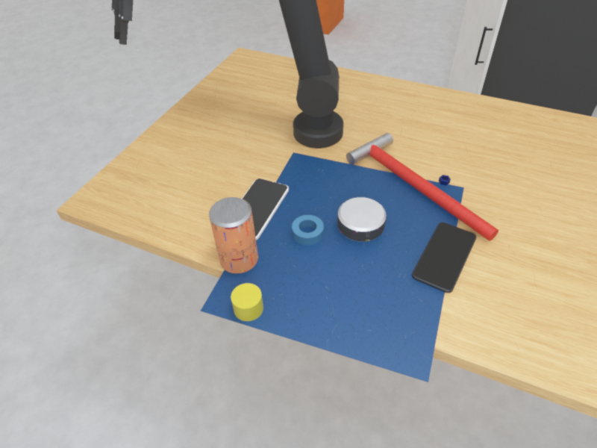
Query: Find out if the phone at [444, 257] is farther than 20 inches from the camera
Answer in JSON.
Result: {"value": true}
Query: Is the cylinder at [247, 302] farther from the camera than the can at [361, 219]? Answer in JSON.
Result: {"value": false}
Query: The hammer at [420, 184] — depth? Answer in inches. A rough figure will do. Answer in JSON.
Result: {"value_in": 36}
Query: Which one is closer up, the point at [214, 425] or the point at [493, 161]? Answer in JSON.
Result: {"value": "point at [493, 161]"}
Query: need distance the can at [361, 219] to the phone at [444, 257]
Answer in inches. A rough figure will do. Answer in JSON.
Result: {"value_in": 6}
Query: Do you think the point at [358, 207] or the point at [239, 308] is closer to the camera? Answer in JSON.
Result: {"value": "point at [239, 308]"}
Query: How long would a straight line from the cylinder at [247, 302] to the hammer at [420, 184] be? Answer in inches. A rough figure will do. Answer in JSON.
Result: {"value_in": 16}
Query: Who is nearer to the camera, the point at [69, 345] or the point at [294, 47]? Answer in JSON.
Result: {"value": "point at [294, 47]"}
